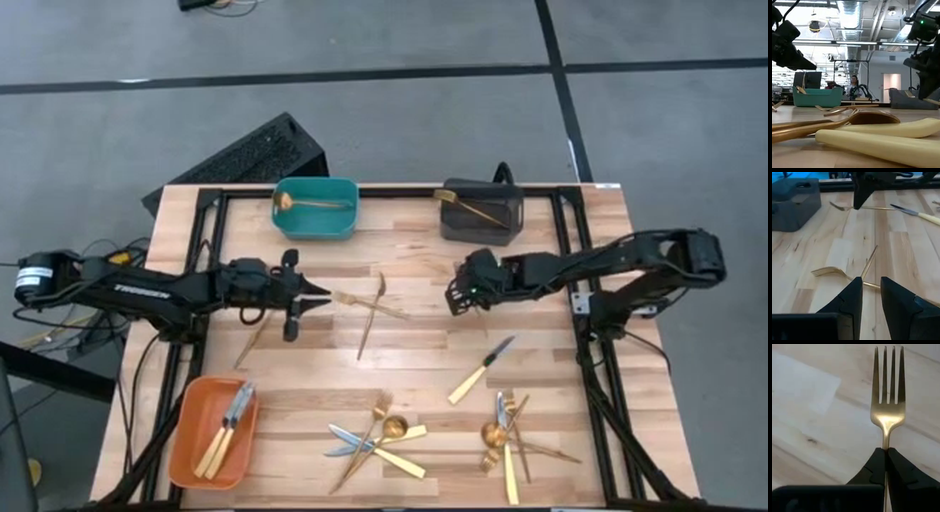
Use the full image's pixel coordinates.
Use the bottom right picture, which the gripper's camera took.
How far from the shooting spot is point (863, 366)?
6.12 inches

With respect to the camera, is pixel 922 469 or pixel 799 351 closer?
pixel 922 469

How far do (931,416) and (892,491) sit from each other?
8.6 cm

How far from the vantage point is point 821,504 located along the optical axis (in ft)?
0.117

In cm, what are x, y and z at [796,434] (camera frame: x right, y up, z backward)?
(-6.3, -0.7, -16.9)

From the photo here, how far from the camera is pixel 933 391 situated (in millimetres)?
134

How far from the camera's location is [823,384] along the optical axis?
0.166 m

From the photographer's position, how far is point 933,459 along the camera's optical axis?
0.129 m

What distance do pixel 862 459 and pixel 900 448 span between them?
3.7cm

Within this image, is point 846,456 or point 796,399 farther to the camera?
point 796,399

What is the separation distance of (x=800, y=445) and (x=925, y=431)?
0.127 metres

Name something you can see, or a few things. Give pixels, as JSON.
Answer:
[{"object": "gold fork", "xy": [888, 412]}]

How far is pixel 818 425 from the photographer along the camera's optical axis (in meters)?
0.163

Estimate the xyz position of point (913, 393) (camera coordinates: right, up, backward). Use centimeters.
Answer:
(5.4, 3.3, -13.9)

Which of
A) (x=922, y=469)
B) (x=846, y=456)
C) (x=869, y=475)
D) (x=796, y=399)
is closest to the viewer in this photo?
(x=869, y=475)

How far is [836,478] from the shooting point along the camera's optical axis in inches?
5.99

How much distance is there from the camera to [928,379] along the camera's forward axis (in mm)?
136

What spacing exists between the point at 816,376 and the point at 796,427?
5.9cm
